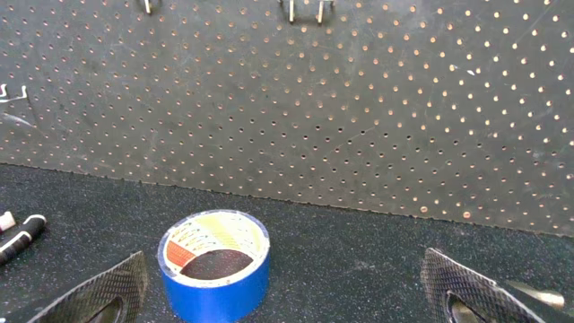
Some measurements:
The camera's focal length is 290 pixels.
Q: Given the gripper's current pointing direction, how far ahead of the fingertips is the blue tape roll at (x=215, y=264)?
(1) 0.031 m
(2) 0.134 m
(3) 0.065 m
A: (2) 0.134 m
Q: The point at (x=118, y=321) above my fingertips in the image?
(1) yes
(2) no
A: (2) no
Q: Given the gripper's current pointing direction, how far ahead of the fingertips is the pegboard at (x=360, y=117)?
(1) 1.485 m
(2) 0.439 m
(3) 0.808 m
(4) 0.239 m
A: (4) 0.239 m
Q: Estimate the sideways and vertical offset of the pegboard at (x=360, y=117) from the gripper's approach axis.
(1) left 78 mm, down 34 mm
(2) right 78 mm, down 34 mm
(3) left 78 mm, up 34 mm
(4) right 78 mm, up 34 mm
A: (2) right 78 mm, down 34 mm
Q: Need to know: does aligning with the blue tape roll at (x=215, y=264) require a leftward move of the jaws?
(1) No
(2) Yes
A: (2) Yes
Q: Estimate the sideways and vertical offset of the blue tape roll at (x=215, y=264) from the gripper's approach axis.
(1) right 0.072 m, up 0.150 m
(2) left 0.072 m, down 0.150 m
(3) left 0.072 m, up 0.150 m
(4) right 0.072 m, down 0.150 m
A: (2) left 0.072 m, down 0.150 m
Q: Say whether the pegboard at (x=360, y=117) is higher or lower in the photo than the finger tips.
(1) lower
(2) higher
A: (2) higher
